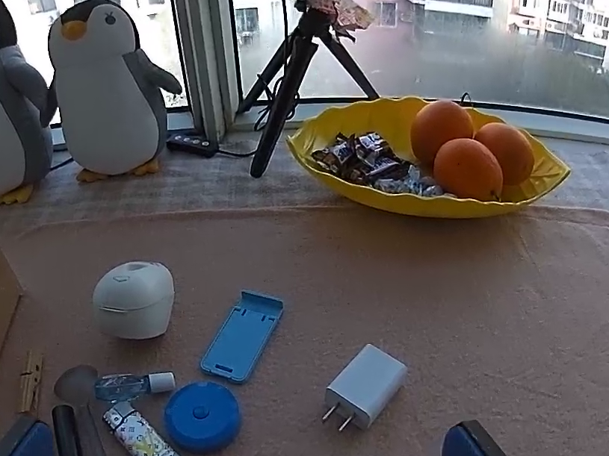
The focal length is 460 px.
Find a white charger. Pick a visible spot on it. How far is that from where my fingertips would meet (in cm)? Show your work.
Where the fingertips would meet: pixel (251, 416), depth ≈ 12.9 cm
White charger: pixel (363, 388), depth ≈ 28.2 cm
Forward = object depth - fingertip depth = 28.2 - 12.9 = 15.3 cm
Right of the fingertips ≈ 7.2 cm
Down from the fingertips ≈ 2.7 cm
Total distance = √(forward² + right² + down²) = √(15.3² + 7.2² + 2.7²) = 17.1 cm
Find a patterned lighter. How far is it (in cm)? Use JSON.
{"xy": [139, 439], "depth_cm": 28.4}
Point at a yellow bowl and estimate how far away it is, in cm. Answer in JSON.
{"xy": [388, 115], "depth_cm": 50.7}
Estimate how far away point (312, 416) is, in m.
0.297
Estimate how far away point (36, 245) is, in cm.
45.3
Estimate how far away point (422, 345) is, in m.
0.327
